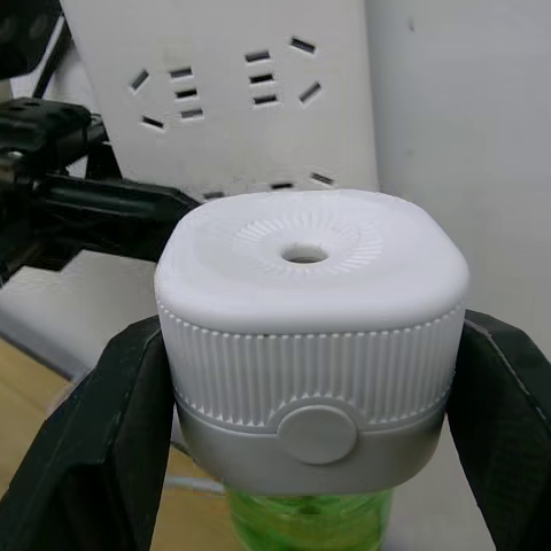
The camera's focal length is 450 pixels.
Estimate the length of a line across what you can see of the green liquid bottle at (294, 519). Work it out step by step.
True size ≈ 3.6 cm
Edge pixels: (231, 518), (387, 522)
Size in pixels = √((387 − 231)² + (522 − 518)²) = 156 px
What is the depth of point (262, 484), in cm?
7.9
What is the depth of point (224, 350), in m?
0.07
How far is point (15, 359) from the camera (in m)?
0.41
